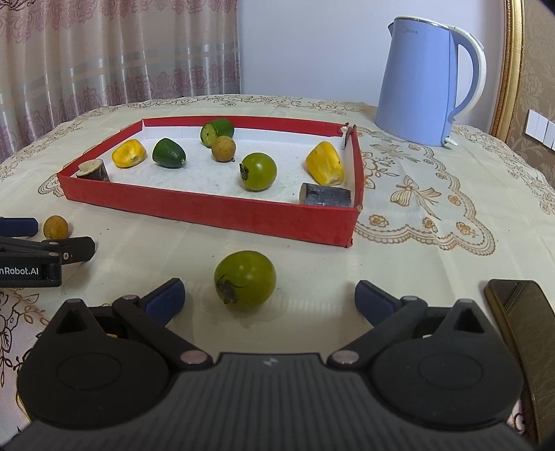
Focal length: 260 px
| pixel x=307, y=25 depth estimate (centimeters) | 94 |
| distance camera to pixel x=80, y=203 (centimeters) | 23 |
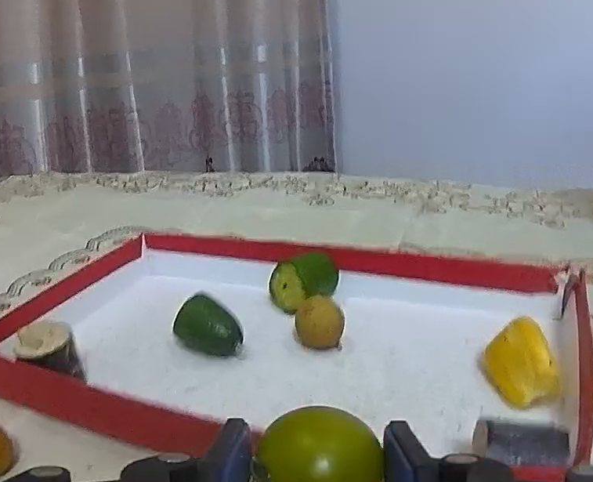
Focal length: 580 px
| pixel x=584, y=49 depth estimate (centimeters) | 105 |
| distance camera to pixel x=430, y=177 (centimeters) | 135 |
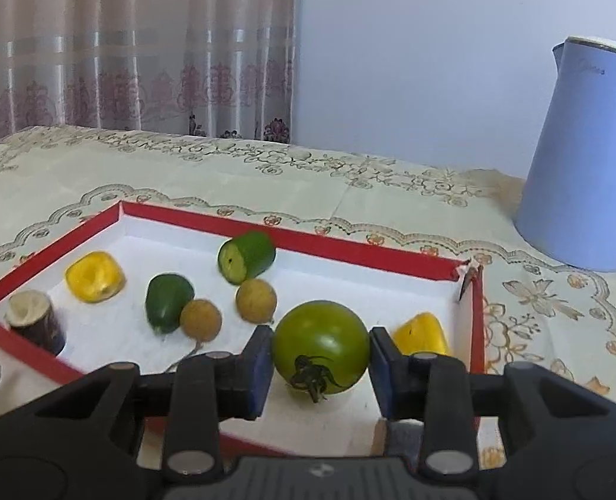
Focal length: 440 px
| pixel x=491, y=441 depth estimate (centimeters) | 20 |
| distance camera to pixel x=463, y=393 (centimeters) | 8 |
